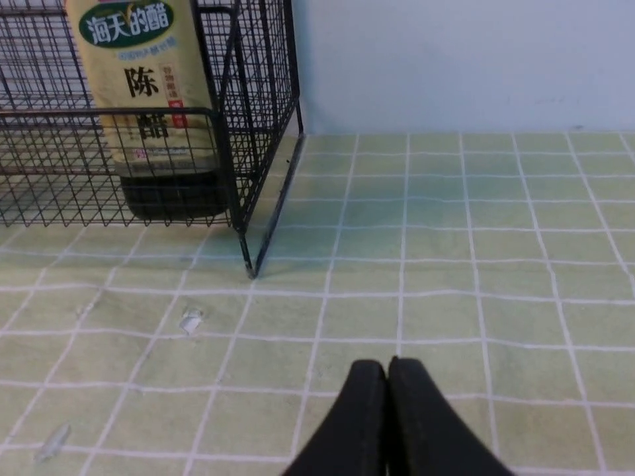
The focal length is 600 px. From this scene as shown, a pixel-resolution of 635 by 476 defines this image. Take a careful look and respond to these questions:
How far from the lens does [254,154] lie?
1.406 feet

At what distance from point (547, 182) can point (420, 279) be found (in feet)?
0.56

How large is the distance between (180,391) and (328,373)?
0.08 meters

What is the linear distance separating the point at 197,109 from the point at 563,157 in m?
0.34

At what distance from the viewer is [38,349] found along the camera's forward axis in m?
0.37

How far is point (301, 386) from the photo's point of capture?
330 millimetres

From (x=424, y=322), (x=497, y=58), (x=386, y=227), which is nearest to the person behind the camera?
(x=424, y=322)

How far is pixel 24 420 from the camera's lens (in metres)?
0.33

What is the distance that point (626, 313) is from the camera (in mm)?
353

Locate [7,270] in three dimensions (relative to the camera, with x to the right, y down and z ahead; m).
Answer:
(-0.217, 0.023, 0.443)

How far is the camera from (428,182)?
503 mm

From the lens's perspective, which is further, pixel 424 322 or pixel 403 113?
pixel 403 113

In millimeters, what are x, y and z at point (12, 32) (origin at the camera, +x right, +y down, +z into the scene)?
(-281, -190, 585)

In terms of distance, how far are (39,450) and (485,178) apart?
374 millimetres

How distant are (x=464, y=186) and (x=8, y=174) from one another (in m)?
0.39

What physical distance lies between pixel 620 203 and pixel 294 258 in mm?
258

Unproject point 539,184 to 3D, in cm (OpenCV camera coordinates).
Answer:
(18.4, -4.4, 48.7)

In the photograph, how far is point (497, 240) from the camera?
426 millimetres

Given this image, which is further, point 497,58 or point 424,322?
point 497,58

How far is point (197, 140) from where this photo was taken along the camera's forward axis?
378 millimetres

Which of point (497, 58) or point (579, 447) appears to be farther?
point (497, 58)

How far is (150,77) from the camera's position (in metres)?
0.35

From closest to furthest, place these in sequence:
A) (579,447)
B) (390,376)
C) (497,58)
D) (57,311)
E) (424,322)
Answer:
(390,376), (579,447), (424,322), (57,311), (497,58)
